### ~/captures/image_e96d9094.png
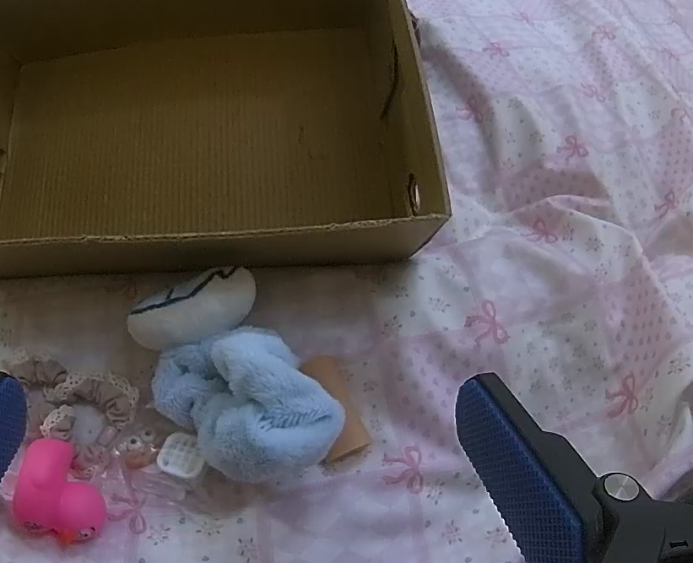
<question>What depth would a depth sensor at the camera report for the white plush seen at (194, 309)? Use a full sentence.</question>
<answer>Looking through the camera, the white plush seen at (194, 309) is about 22.9 cm away.</answer>
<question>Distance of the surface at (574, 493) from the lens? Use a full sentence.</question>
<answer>The camera is separated from the surface at (574, 493) by 7.4 cm.</answer>
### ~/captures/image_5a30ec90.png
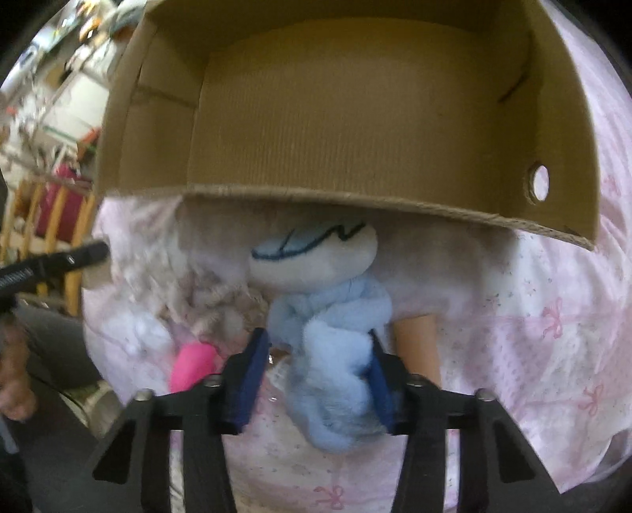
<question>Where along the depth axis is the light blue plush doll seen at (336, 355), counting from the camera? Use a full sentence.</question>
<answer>The depth of the light blue plush doll seen at (336, 355) is 9.2 cm.</answer>
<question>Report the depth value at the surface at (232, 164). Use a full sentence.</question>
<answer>In camera coordinates, the surface at (232, 164) has a depth of 17.9 cm.</answer>
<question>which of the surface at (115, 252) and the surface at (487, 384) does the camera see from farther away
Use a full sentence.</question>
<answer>Of the surface at (115, 252) and the surface at (487, 384), the one sitting further away is the surface at (115, 252).</answer>
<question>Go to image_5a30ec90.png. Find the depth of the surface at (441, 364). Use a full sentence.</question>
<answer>From the lens, the surface at (441, 364) is about 11.5 cm away.</answer>
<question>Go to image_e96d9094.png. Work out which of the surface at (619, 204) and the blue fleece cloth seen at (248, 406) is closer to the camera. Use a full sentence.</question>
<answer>Between the blue fleece cloth seen at (248, 406) and the surface at (619, 204), the nearer to the camera turns out to be the blue fleece cloth seen at (248, 406).</answer>
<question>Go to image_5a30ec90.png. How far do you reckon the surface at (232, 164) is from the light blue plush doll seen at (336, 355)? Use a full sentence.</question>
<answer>The surface at (232, 164) and the light blue plush doll seen at (336, 355) are 16.9 cm apart.</answer>
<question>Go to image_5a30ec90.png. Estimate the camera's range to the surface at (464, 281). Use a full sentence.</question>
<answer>Measured from the camera, the surface at (464, 281) is 11.4 cm away.</answer>
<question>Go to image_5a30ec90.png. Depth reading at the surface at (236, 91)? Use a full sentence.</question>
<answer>From the lens, the surface at (236, 91) is about 16.7 cm away.</answer>
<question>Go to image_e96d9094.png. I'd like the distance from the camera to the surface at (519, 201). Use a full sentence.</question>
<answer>From the look of it, the surface at (519, 201) is 34.3 cm from the camera.</answer>
